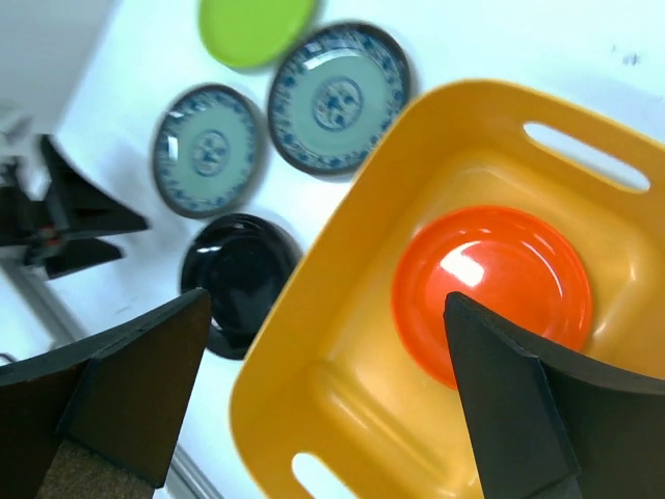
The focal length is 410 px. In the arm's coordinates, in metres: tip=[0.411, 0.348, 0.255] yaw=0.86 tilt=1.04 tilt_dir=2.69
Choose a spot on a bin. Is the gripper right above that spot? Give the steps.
Bin: pixel (311, 270)
Going straight down, the gripper lands at: (436, 296)
Gap right in the picture ≈ -0.071 m
Gap up in the picture ≈ 0.018 m
Picture right, in the arm's axes = (cos(yaw), sin(yaw)) = (cos(0.86), sin(0.86)) = (0.652, 0.758)
Picture up, in the arm's axes = (-sin(yaw), cos(yaw)) = (-0.758, 0.652)
Move = gap right · picture right + gap up · picture up = -0.071 · (0.652, 0.758) + 0.018 · (-0.758, 0.652) = (-0.060, -0.042) m
Goal = tip + move = (0.411, 0.348) + (-0.060, -0.042) = (0.351, 0.306) m
Distance to move = √((-0.060)² + (-0.042)²) = 0.073 m
Lined up (within 0.02 m)? 0.073 ≥ 0.02, so no
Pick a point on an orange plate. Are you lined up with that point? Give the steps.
Orange plate: pixel (494, 291)
Going straight down, the gripper lands at: (436, 296)
Gap right in the picture ≈ 0.046 m
Gap up in the picture ≈ 0.004 m
Picture right, in the arm's axes = (cos(yaw), sin(yaw)) = (cos(0.86), sin(0.86)) = (0.652, 0.758)
Picture up, in the arm's axes = (-sin(yaw), cos(yaw)) = (-0.758, 0.652)
Move = gap right · picture right + gap up · picture up = 0.046 · (0.652, 0.758) + 0.004 · (-0.758, 0.652) = (0.027, 0.037) m
Goal = tip + move = (0.411, 0.348) + (0.027, 0.037) = (0.438, 0.385) m
Distance to move = √(0.027² + 0.037²) = 0.046 m
Lined up (within 0.02 m)? 0.046 ≥ 0.02, so no
